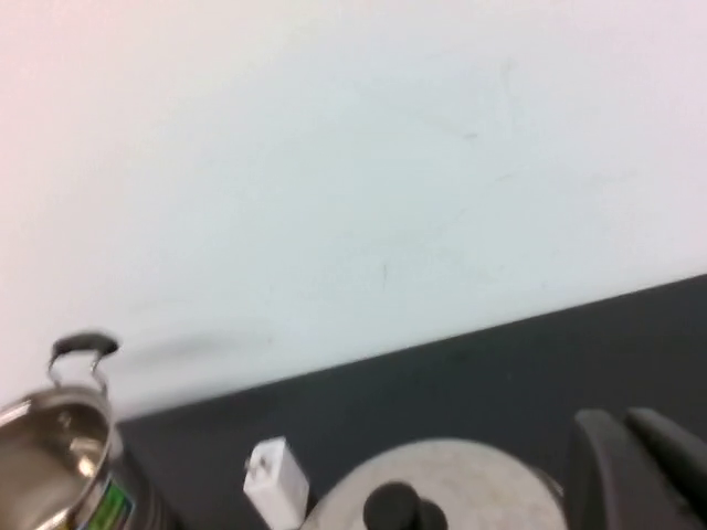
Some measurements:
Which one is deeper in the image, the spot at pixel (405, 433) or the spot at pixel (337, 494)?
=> The spot at pixel (405, 433) is further.
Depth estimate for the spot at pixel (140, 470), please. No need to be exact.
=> It's about 570mm away.
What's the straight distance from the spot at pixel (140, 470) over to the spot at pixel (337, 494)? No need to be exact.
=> 184mm
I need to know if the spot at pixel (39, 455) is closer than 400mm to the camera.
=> No.
